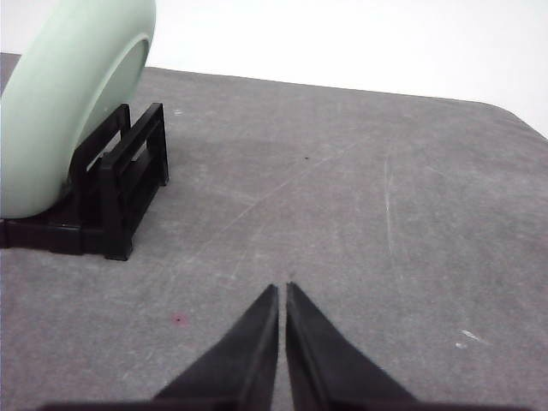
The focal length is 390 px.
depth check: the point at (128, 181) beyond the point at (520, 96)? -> no
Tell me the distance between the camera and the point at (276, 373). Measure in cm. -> approx. 22.4 cm
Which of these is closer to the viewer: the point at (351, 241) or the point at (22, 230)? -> the point at (22, 230)
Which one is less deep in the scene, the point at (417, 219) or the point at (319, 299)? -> the point at (319, 299)
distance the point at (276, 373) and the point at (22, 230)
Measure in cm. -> approx. 20.4 cm
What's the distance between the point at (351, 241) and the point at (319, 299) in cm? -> approx. 7.7 cm
